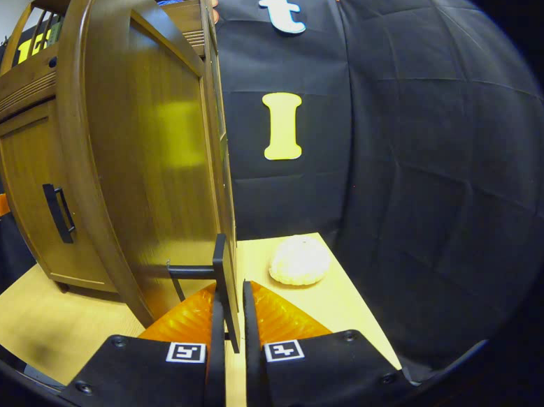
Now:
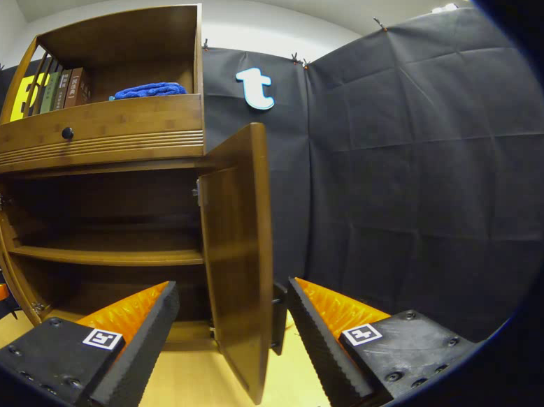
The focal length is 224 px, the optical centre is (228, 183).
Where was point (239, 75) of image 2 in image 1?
[262, 2]
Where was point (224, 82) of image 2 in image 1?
[245, 9]
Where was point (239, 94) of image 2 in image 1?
[264, 18]
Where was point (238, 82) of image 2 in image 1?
[262, 8]
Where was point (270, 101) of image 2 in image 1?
[300, 26]
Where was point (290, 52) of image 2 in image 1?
out of view
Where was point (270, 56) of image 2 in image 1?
out of view
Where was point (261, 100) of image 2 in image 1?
[291, 24]
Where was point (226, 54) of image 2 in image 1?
out of view
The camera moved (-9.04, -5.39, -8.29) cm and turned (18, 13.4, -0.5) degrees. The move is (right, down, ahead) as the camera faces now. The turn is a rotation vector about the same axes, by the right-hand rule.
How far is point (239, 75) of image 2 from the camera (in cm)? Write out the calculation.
Same point in image 1: (262, 2)
Lens distortion: too large to triangulate
Depth ≈ 114.6 cm
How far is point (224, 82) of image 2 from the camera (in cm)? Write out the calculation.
Same point in image 1: (245, 9)
Lens distortion: too large to triangulate
Depth ≈ 112.3 cm
